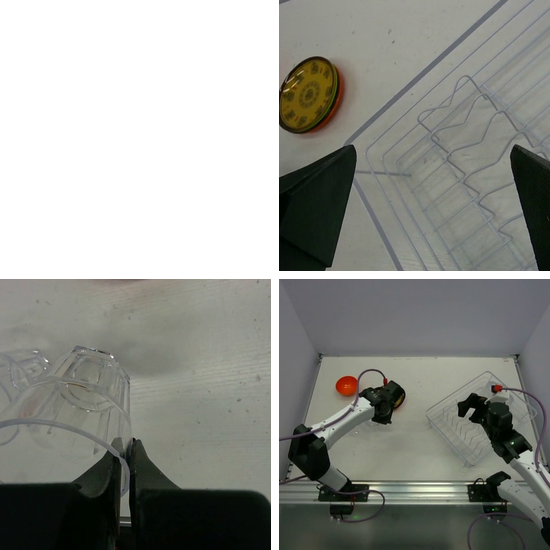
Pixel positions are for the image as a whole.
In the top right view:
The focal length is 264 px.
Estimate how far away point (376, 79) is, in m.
0.472
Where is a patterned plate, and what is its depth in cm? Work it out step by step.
Pixel: (308, 94)
Edge pixels: (286, 130), (328, 61)
Size in pixels = sqrt((328 - 286)**2 + (130 - 61)**2) = 81 px
True size ~ 14.8 cm
Depth = focal length * true size / size in pixels = 264 * 14.8 / 81 = 48.2 cm
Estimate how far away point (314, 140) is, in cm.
48.3
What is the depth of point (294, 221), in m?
0.085
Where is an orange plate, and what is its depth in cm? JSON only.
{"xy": [339, 98], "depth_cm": 48.0}
